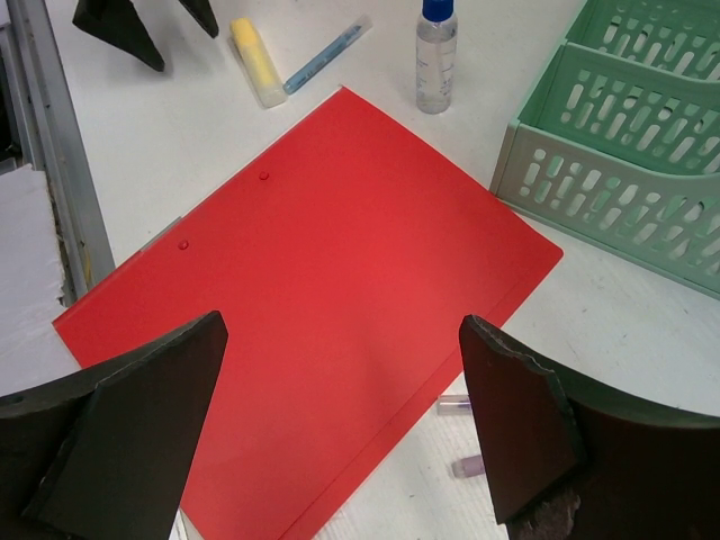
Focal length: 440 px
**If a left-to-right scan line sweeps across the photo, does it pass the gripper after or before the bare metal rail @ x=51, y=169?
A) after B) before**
A) after

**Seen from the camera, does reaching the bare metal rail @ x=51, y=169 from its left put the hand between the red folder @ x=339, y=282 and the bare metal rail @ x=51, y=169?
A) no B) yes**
A) no

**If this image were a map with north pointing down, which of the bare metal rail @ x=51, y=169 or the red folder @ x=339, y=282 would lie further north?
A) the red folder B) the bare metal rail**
A) the red folder

